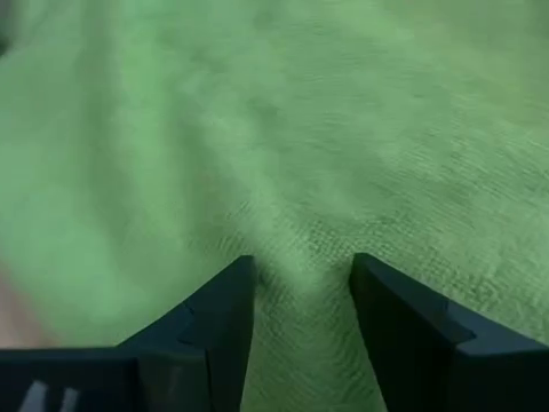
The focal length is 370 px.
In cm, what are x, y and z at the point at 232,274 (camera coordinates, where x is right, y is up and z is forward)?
(-1.0, -1.7, 9.0)

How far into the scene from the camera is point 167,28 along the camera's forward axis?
16.2 cm

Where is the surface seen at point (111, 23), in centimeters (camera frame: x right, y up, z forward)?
(-7.4, 8.2, 16.5)

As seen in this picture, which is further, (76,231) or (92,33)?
(92,33)

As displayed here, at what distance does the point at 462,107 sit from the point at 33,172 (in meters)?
0.16

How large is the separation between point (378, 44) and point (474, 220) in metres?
0.08

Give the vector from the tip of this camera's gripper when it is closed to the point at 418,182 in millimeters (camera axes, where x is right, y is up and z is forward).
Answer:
(36, 26, 6)

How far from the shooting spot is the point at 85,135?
0.15m

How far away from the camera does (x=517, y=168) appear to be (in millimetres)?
112

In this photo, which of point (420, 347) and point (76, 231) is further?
point (76, 231)

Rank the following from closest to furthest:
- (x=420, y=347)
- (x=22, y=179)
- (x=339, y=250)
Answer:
(x=420, y=347), (x=339, y=250), (x=22, y=179)

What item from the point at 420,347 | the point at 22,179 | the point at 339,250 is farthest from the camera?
the point at 22,179

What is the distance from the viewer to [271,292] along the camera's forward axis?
0.11m

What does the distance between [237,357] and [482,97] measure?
0.374ft

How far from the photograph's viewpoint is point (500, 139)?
4.60 inches

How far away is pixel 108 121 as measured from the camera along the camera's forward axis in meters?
0.14

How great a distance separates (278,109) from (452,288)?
0.08m

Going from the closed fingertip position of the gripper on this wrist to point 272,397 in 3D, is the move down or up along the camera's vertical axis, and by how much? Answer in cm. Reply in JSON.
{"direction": "down", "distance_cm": 3.3}

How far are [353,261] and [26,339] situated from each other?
0.11 meters

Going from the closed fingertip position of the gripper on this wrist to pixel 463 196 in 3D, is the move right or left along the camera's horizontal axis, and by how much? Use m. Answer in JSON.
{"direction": "right", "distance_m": 0.048}

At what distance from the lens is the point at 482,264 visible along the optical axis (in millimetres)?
103

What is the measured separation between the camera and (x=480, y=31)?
0.442ft

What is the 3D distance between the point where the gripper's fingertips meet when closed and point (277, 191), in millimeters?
28

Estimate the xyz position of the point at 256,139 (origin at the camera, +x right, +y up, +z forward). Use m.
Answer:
(-0.006, 0.024, 0.132)

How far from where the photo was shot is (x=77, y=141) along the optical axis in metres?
0.15

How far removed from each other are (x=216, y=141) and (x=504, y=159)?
0.09 m
